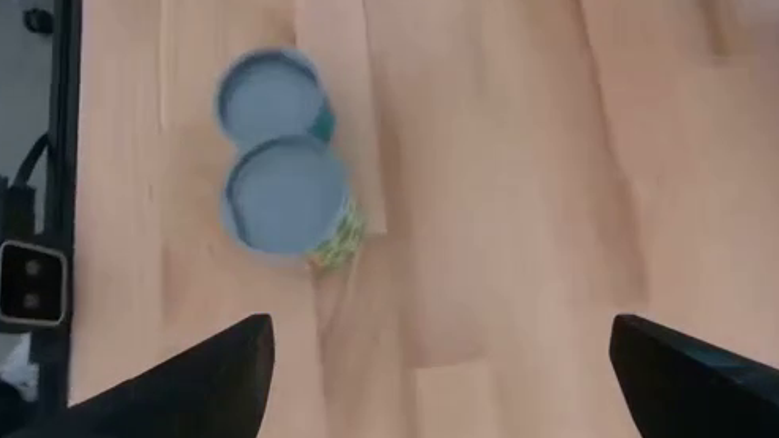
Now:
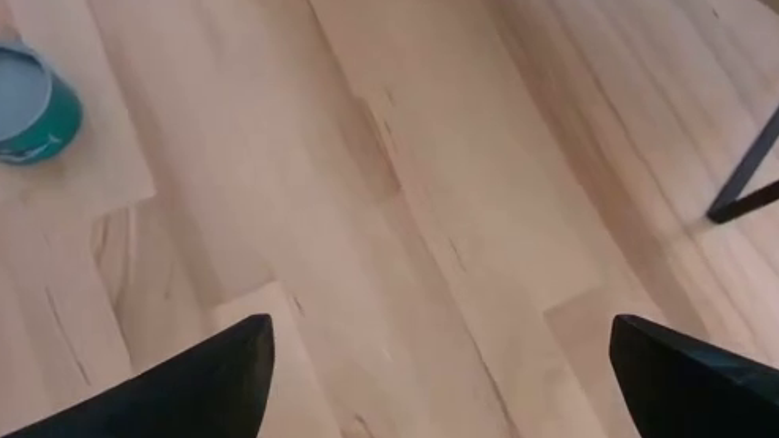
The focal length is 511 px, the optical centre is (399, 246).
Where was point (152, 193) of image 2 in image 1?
[381, 233]
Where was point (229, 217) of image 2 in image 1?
[454, 277]
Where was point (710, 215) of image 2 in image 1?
out of view
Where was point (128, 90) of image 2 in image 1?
[383, 116]
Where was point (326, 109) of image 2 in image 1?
[583, 183]
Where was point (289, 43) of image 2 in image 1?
[559, 99]
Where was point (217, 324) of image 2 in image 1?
[415, 388]
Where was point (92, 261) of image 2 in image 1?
[311, 284]
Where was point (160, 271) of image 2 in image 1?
[372, 314]
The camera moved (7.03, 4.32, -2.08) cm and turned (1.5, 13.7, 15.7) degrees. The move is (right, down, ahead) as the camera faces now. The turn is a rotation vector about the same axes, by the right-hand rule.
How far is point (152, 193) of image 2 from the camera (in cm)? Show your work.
In image 1: (381, 233)
Lens distortion: small
With the camera's turn undone = (381, 233) rotated by (-1.5, -13.7, -15.7) degrees = (256, 269)
Disparity in x = 256 - 152 = 104 px
Pixels from centre = 256 - 399 = -143 px
Depth = (focal length · move right - pixels from centre · move ahead) / disparity = (511 · 7.03 - (-143) · (-2.08)) / 104 = (3592.33 - 297.44) / 104 = 3294.89 / 104 = 31.7 cm
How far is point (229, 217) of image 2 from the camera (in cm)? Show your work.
In image 1: (454, 277)
Lens distortion: small
With the camera's turn undone = (454, 277) rotated by (-1.5, -13.7, -15.7) degrees = (341, 291)
Disparity in x = 341 - 229 = 112 px
Pixels from centre = 341 - 399 = -58 px
Depth = (focal length · move right - pixels from centre · move ahead) / disparity = (511 · 7.03 - (-58) · (-2.08)) / 112 = (3592.33 - 120.64) / 112 = 3471.69 / 112 = 31.0 cm
